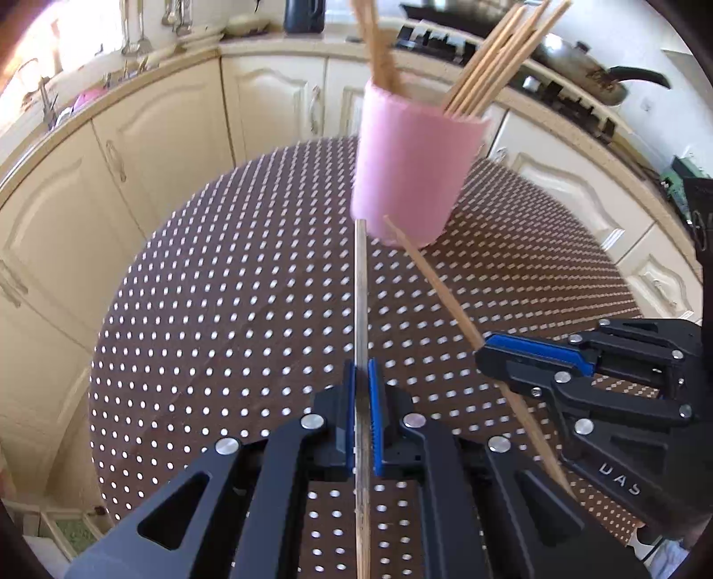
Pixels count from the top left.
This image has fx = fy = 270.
### please estimate depth for pixel 276,286
Measure in cm.
17.2

### What's the depth of pixel 587,283 in this frame? Measure in cm.
21.7

### Estimate how far from the lens pixel 321,523 is. Measure in cm.
10.8

### i need the depth for pixel 211,132
Measure in cm.
67.3

### depth from camera for pixel 534,356
Measure in cm.
10.2

